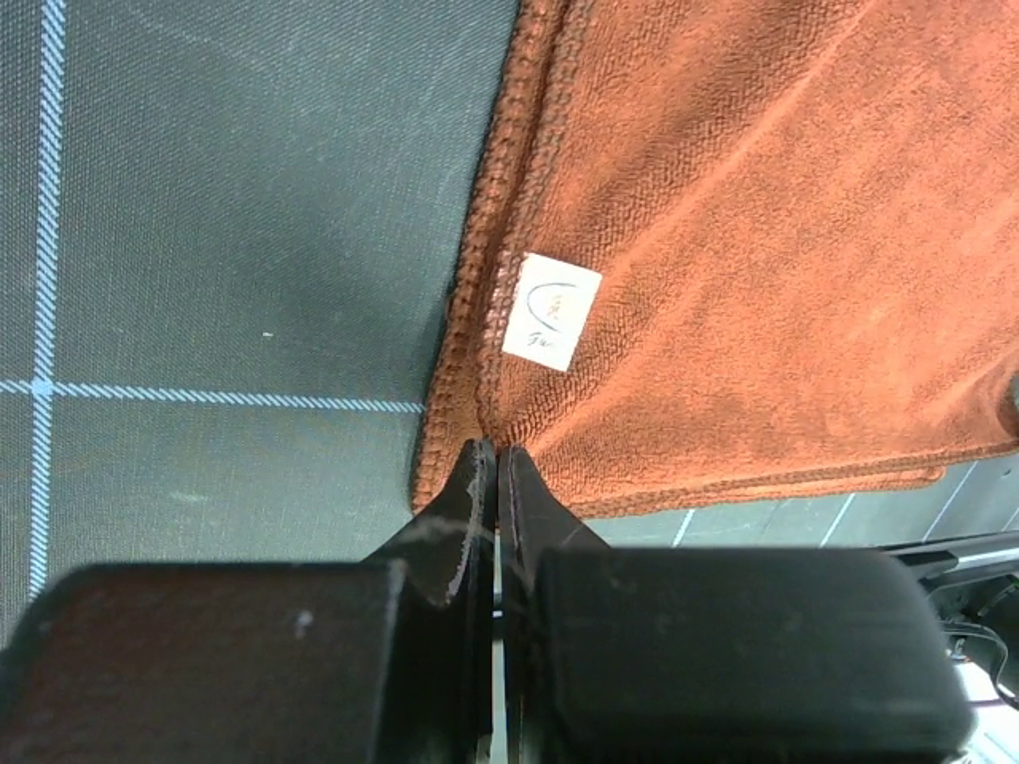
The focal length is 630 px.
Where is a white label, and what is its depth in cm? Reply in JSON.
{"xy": [558, 290], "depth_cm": 16.1}
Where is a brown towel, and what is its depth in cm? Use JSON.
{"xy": [780, 175], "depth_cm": 18.0}
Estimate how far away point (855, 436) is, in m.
0.26
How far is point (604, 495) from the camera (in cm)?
20.2
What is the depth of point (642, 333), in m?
0.18
